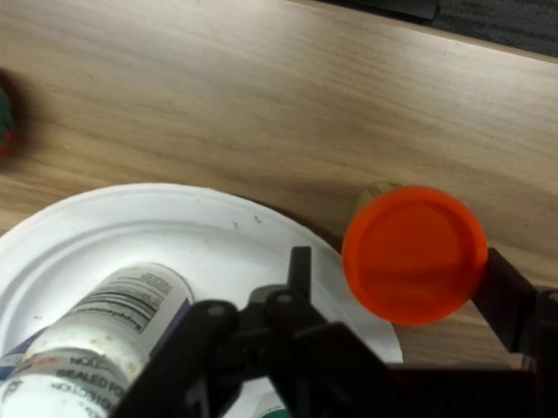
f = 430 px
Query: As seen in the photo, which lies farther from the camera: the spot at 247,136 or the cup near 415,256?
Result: The spot at 247,136.
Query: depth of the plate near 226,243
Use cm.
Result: 18.9 centimeters, roughly.
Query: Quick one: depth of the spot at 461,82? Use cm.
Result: Close to 18.3 centimeters.
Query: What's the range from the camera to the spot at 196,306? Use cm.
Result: Close to 11.7 centimeters.
